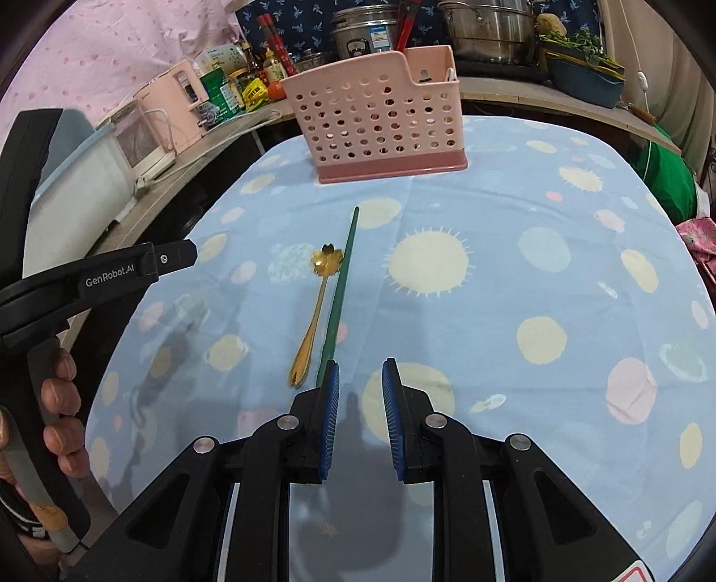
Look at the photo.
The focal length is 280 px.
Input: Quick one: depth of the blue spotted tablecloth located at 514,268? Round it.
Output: From where the picture was taken, the blue spotted tablecloth located at 514,268 is about 18 centimeters away.
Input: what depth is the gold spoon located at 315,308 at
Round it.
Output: The distance from the camera to the gold spoon located at 315,308 is 21 centimeters.
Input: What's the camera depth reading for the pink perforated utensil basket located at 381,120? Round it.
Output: Seen from the camera, the pink perforated utensil basket located at 381,120 lies at a depth of 25 centimeters.
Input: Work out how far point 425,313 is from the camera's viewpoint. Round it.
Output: In camera coordinates, point 425,313 has a depth of 18 centimeters.
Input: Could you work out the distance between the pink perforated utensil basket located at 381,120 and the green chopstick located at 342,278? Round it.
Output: The pink perforated utensil basket located at 381,120 and the green chopstick located at 342,278 are 18 centimeters apart.
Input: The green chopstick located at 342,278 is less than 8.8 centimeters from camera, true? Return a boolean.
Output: false
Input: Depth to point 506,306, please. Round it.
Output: The range from the camera to point 506,306 is 17 centimeters.
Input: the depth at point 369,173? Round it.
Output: Seen from the camera, point 369,173 lies at a depth of 30 centimeters.
